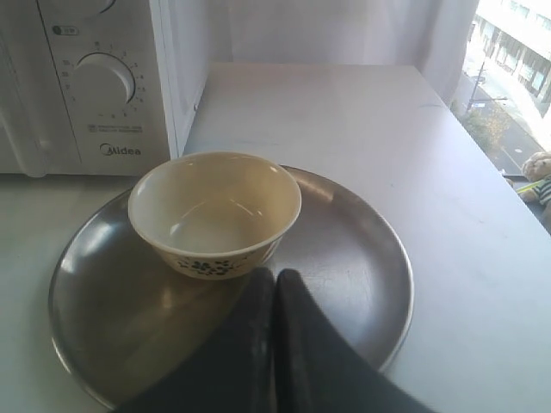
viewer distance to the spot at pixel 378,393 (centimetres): 6.4
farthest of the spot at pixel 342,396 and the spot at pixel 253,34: spot at pixel 253,34
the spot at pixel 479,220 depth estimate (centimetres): 40.1
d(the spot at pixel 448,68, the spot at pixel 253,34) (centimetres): 35.4
